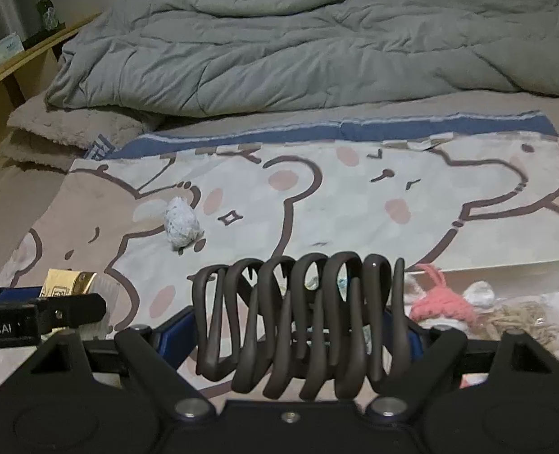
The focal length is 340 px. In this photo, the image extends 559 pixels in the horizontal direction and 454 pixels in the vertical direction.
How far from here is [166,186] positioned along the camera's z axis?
54.0 centimetres

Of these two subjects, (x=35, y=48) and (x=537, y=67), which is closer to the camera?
(x=537, y=67)

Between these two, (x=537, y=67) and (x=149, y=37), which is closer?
(x=537, y=67)

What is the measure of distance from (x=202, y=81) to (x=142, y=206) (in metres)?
0.329

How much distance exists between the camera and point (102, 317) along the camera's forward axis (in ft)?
0.552

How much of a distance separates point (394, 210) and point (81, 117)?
71.3 cm

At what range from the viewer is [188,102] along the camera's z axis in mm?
689

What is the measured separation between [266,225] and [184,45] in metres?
0.567

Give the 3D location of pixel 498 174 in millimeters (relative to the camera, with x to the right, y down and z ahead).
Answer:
(311, -76, 399)

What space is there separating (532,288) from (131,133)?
809 millimetres

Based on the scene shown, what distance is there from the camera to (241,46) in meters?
0.692

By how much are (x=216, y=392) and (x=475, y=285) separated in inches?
9.92

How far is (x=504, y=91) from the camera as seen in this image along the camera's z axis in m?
0.583

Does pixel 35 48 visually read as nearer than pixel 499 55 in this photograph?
No

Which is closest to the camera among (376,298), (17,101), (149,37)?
(376,298)

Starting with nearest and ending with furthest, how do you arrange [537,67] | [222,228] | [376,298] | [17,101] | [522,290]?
[376,298] < [522,290] < [222,228] < [537,67] < [17,101]

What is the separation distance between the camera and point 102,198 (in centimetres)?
56.2

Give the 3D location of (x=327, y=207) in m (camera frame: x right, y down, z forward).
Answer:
(0.061, -0.025, 0.429)

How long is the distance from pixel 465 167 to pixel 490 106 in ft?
0.842

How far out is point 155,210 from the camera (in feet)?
1.669

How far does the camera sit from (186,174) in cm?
54.6

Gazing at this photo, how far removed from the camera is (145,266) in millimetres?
424

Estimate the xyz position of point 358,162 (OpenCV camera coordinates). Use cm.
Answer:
(11.6, -9.4, 47.7)
